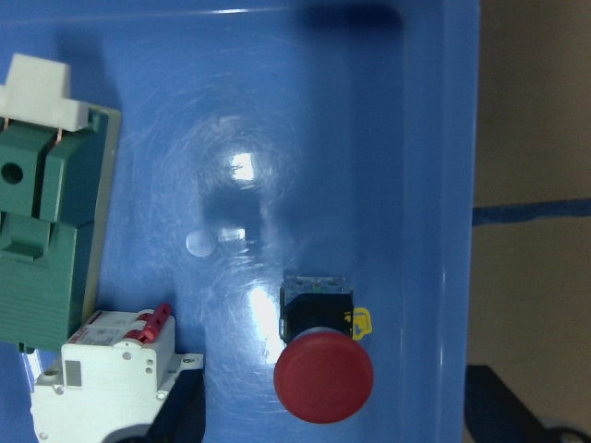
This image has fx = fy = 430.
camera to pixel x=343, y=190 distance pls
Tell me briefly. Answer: Pixel x=343, y=190 appears at a camera distance of 20.4 cm.
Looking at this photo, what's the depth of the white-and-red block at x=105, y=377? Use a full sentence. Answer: The distance from the camera to the white-and-red block at x=105, y=377 is 19.1 cm.
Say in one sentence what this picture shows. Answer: A blue tray seen from above holds a red push button, a white circuit breaker with a red switch and a green device with a white piece at its top, with dark gripper fingers at the bottom of the view.
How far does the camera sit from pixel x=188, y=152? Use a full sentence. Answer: The distance between the camera and pixel x=188, y=152 comes out to 19.9 cm.
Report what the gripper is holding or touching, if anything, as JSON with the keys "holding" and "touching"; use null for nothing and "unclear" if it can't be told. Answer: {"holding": null, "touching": "unclear"}
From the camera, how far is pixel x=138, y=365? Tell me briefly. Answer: Pixel x=138, y=365 has a depth from the camera of 19.1 cm.
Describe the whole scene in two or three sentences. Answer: A shiny blue tray with light reflecting off its base sits on a brownish surface that has a dark blue line across it on the right. In the tray are a green device with a white piece at its top and a white circuit breaker with a red switch on the left, and a push button with a round red top and a small yellow part near the lower middle. Dark, blurry gripper fingers show at the bottom of the view, one over the tray and one beyond its right edge.
